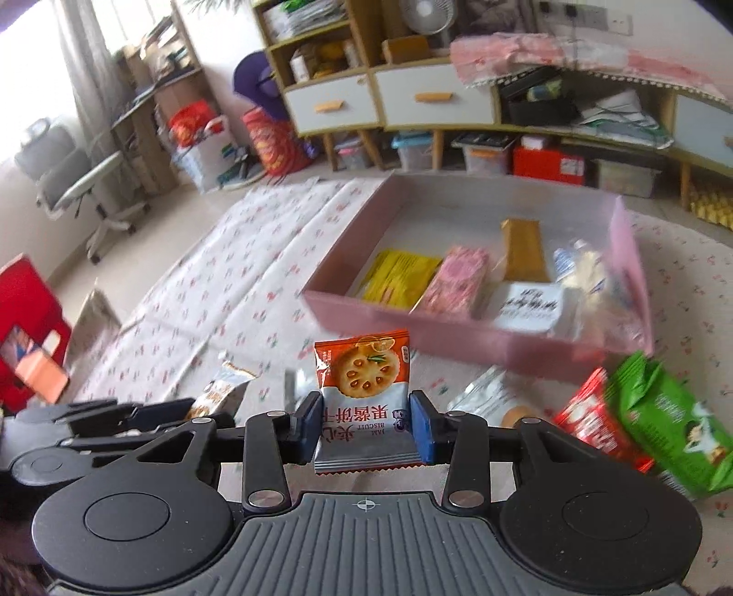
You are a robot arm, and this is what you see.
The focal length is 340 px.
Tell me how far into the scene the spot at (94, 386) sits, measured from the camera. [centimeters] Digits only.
32.7
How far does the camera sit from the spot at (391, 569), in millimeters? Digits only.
40
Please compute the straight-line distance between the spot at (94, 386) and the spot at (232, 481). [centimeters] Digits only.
27.8
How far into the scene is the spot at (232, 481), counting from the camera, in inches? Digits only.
8.4
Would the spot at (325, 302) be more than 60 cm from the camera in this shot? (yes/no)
no
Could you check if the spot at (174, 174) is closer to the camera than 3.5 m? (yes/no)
yes
